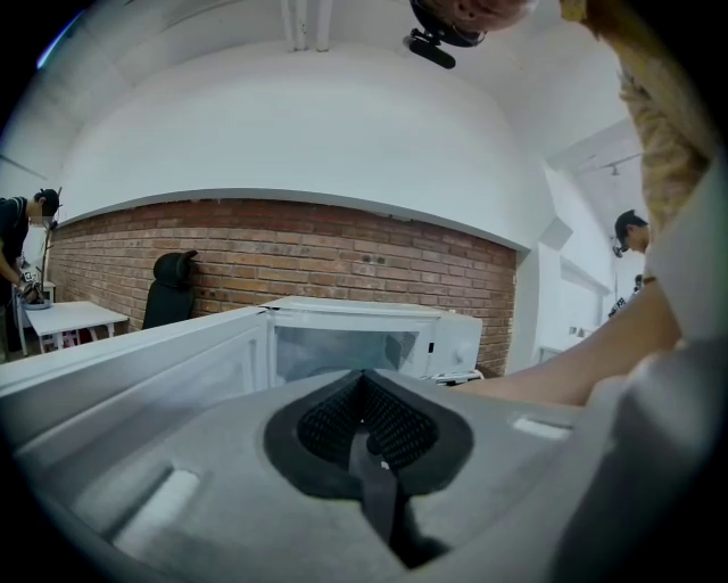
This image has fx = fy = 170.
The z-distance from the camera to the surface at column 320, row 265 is 784 mm.
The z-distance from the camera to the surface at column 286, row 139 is 603 mm.
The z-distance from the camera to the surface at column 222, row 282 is 693 mm.
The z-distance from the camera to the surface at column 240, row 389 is 195 mm.
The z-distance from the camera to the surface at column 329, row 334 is 574 mm.
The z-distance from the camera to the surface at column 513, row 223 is 870 mm.
